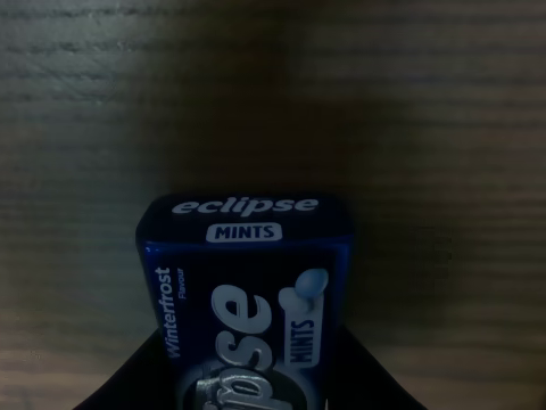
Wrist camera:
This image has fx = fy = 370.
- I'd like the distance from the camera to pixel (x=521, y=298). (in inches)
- About 3.9 inches.
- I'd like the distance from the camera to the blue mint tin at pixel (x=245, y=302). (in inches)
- About 2.5 inches.
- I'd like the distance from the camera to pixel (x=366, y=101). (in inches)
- About 3.0 inches.
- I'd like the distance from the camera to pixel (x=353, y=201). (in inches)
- About 3.3 inches.
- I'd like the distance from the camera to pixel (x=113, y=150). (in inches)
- About 3.1 inches.
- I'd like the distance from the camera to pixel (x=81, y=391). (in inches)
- About 4.2 inches.
